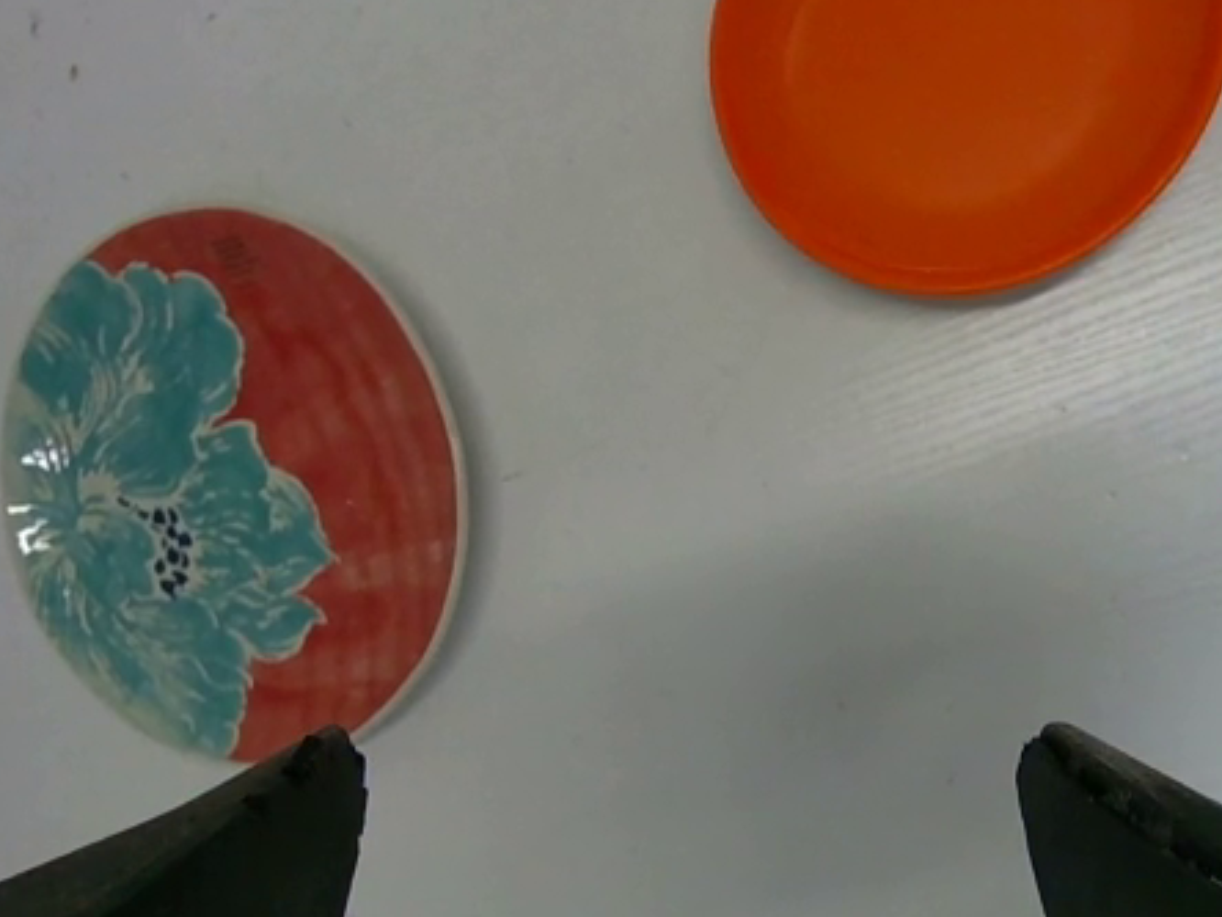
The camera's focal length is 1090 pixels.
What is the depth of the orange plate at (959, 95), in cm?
31.5
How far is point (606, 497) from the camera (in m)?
0.39
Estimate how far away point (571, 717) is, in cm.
40.9
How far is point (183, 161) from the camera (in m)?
0.42
